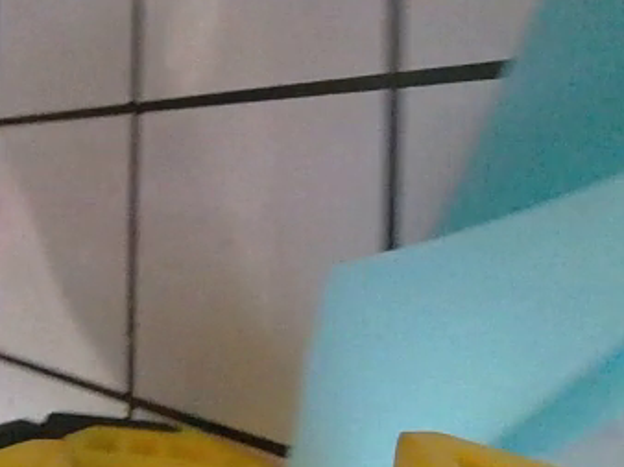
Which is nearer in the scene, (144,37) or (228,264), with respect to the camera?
(228,264)

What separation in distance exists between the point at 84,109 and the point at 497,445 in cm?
18.0

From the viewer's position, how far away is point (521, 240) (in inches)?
6.48

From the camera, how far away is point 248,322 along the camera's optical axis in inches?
8.39

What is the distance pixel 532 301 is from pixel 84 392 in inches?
6.70

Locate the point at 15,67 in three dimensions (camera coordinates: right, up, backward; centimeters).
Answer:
(-12.3, 6.9, -28.8)

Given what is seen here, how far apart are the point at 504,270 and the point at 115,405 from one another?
0.492ft

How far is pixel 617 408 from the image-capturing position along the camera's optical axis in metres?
0.154

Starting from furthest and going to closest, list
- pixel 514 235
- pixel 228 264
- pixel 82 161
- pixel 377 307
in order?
1. pixel 82 161
2. pixel 228 264
3. pixel 377 307
4. pixel 514 235

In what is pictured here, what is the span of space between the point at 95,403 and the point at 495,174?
0.551 feet

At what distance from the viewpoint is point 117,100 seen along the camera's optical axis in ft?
0.814

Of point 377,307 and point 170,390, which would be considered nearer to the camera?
point 377,307

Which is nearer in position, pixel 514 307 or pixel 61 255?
pixel 514 307

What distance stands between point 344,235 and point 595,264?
0.061m

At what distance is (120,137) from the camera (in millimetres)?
247

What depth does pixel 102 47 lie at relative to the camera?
0.253 metres

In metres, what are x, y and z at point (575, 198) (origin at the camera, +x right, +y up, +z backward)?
(0.053, 0.007, -0.158)

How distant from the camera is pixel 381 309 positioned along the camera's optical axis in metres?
0.185

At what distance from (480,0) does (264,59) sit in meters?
0.064

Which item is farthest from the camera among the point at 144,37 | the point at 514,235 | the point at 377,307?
the point at 144,37

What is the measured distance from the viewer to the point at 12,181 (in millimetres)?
291

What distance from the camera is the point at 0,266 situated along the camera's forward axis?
29.8 centimetres

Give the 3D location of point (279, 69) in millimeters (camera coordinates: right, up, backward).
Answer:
(-9, 46, -204)
